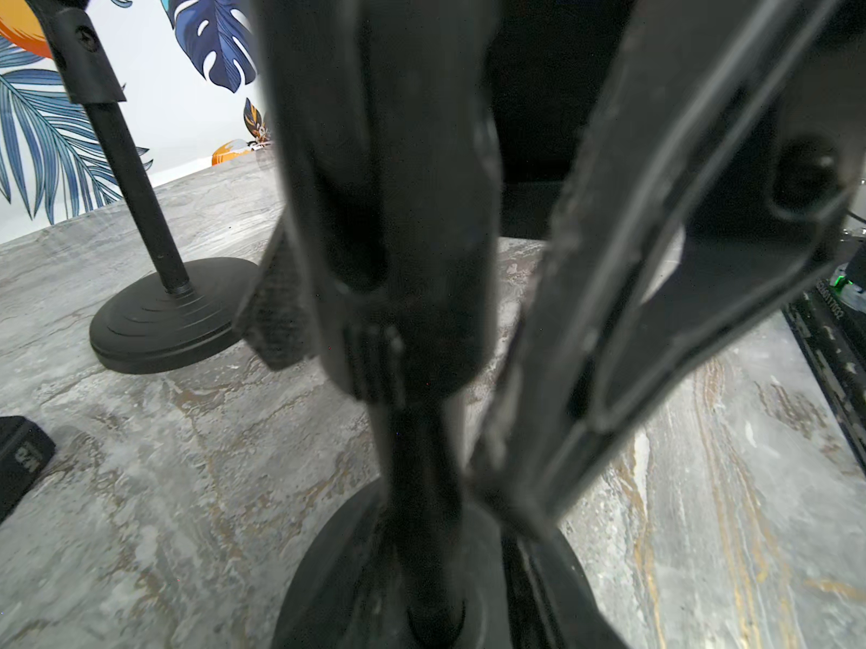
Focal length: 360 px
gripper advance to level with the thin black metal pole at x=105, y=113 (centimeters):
17
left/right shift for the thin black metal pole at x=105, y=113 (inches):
8 to the left
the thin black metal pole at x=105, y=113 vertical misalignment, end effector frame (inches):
3 up
